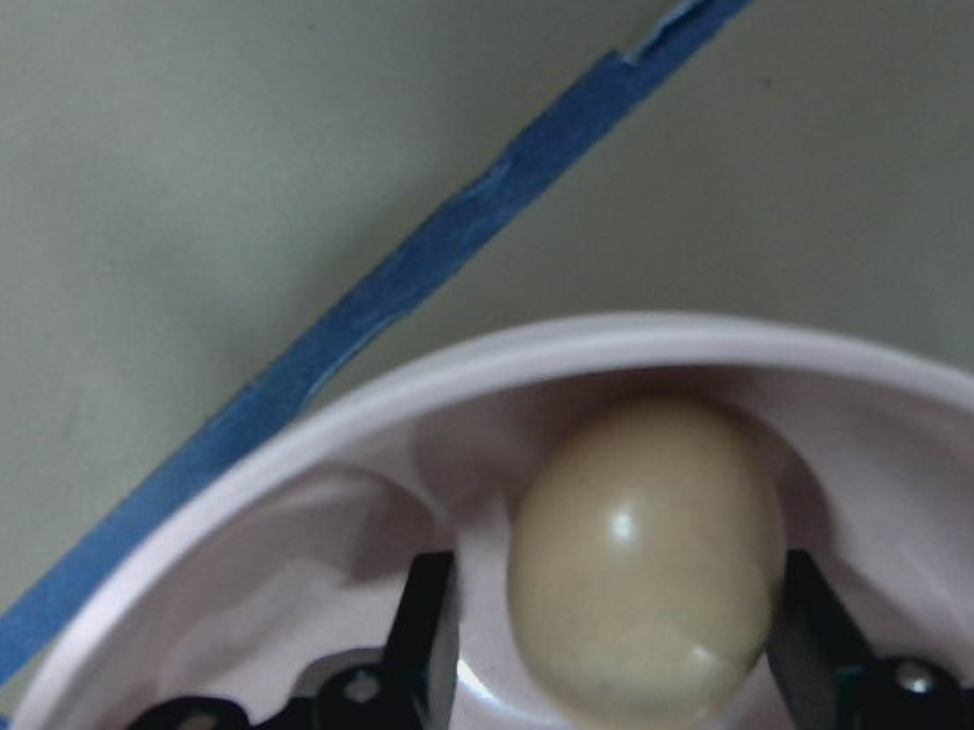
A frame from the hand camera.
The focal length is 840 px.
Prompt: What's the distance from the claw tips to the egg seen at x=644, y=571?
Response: around 4.3 centimeters

